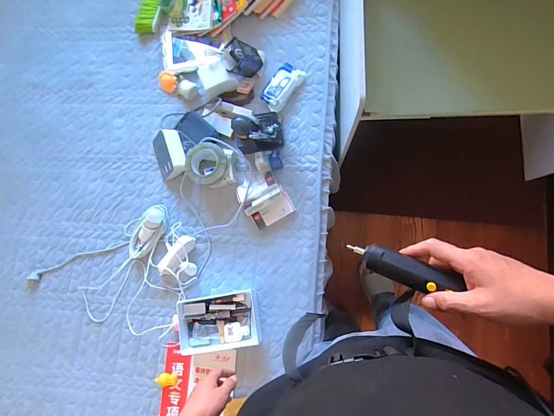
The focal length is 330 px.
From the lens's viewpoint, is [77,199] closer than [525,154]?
Yes

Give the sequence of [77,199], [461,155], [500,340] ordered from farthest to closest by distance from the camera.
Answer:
[461,155] > [500,340] > [77,199]

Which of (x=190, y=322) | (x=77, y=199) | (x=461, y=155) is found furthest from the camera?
(x=461, y=155)

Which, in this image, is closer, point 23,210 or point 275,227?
point 275,227

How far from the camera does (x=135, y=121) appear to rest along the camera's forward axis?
1.07 metres

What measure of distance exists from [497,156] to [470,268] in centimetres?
128.5

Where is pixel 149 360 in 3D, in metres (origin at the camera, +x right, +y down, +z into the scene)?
(-0.372, 0.443, 0.954)

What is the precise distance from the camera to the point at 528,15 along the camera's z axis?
3.718 ft

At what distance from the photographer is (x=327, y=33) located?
1.00 m

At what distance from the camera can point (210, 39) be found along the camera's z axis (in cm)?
106.3

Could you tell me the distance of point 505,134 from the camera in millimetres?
1349

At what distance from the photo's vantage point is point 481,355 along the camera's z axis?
4.194ft

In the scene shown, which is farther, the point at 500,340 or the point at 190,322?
the point at 500,340

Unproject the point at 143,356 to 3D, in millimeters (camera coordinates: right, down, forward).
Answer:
(-389, 433, 958)

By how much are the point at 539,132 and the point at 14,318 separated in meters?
1.93

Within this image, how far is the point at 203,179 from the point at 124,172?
11.69 inches

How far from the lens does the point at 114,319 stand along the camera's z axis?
3.241 ft

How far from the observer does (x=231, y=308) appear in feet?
3.05

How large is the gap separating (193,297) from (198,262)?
0.10 meters

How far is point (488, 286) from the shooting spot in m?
0.33

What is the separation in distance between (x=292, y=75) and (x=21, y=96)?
3.060ft

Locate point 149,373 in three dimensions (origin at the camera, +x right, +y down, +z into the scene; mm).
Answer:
(-370, 479, 952)

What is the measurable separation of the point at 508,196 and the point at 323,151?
944mm
